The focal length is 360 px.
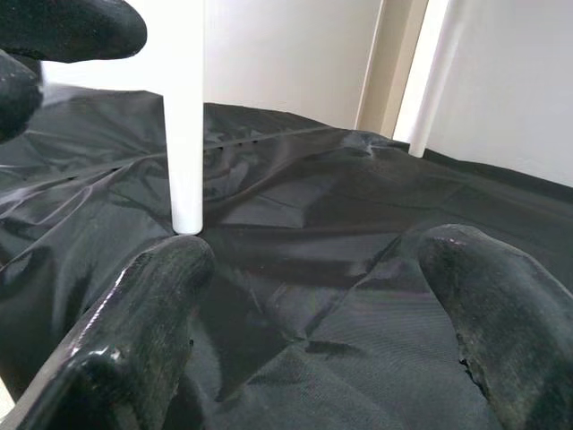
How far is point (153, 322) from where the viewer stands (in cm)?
6.5

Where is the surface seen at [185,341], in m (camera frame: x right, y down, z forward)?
(-0.021, 0.027, 0.075)

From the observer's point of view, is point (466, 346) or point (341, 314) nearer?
point (466, 346)

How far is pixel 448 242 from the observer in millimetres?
87

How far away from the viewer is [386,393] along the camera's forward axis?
0.504 feet

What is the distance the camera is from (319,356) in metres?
0.17

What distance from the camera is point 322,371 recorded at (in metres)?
0.16

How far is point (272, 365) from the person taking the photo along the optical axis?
0.16m

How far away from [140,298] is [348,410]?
11.6 cm

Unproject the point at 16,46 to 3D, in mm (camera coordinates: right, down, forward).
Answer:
(-84, -51, 113)

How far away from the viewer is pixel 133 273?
0.07 m

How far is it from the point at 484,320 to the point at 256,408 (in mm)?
108

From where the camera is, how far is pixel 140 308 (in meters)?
0.07

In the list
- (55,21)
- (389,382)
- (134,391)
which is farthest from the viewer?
(389,382)

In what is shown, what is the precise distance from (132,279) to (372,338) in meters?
0.14

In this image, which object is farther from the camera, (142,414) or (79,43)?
(79,43)

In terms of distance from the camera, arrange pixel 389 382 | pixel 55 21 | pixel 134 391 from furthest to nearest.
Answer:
pixel 389 382, pixel 55 21, pixel 134 391

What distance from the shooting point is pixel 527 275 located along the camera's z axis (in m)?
0.07

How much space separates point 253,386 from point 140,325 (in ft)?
0.35

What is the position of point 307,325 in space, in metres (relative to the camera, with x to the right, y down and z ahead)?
(0.011, 0.059, 0.183)

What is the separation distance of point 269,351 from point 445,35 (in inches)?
24.13

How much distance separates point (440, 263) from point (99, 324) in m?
0.07

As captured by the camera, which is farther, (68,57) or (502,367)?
(68,57)
